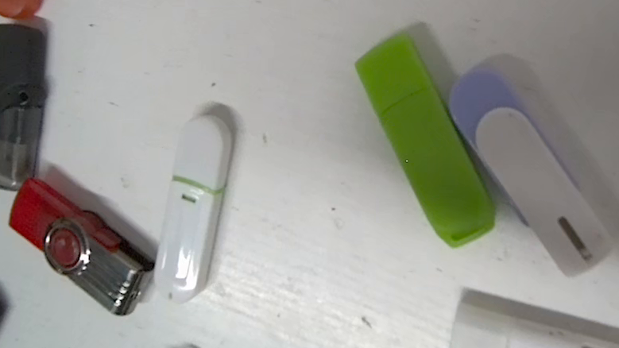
Question: The red drive at (87, 252) vs the glossy green drive at (400, 87), which is nearer the lens? Reply in plain English.
Answer: The glossy green drive is closer to the camera.

Question: In the real world, how long is the glossy green drive at (400, 87)? Reply in plain English.
Answer: About 5.8 cm.

Question: In the real world, how long is the red drive at (87, 252)? Reply in plain English.
Answer: around 5.3 cm

